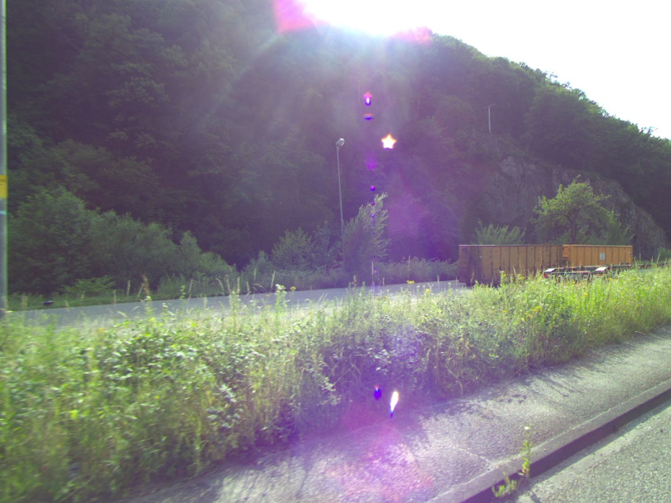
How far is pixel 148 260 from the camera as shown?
98.6 ft

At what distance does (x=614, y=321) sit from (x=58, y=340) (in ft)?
38.7

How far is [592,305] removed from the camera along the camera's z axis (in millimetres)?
7342

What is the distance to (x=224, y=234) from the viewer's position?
75.8m

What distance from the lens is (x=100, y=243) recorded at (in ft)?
95.8

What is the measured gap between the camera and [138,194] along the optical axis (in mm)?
76495

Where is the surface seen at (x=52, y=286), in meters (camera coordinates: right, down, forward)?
(-15.39, 1.81, 27.13)

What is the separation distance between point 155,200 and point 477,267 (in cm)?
6287

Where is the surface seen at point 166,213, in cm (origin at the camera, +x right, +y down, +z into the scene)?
(-2654, -575, 7646)

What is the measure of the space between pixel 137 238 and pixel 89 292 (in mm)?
5973

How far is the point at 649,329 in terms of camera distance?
24.1 ft

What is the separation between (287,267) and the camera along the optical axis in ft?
102

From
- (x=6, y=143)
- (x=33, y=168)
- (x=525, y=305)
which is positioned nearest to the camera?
(x=525, y=305)

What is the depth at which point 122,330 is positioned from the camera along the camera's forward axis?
13266 millimetres

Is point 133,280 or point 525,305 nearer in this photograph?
point 525,305

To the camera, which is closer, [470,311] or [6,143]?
[470,311]

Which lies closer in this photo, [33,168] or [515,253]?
[515,253]

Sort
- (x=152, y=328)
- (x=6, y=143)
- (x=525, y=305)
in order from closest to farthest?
(x=525, y=305) → (x=152, y=328) → (x=6, y=143)

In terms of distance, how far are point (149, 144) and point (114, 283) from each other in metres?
58.1

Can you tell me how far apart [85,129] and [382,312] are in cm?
8335

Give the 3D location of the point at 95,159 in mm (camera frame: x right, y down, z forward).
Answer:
(-32279, -12022, 66061)

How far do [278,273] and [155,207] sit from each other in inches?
2278

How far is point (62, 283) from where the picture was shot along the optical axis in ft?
87.2
